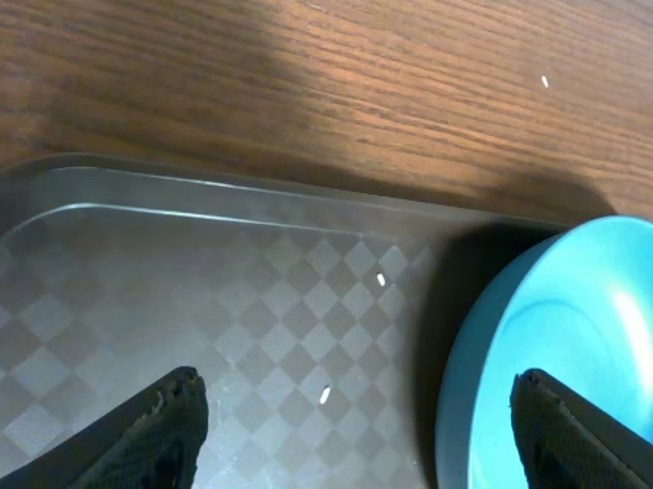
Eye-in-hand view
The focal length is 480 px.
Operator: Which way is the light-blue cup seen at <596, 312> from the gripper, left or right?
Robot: right
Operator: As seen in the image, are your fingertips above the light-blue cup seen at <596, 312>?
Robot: no
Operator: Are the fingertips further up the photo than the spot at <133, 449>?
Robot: yes
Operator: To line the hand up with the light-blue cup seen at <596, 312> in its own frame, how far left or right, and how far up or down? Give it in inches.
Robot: 6 in right, 4 in down
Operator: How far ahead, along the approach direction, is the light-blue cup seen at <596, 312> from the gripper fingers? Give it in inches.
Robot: 6 in
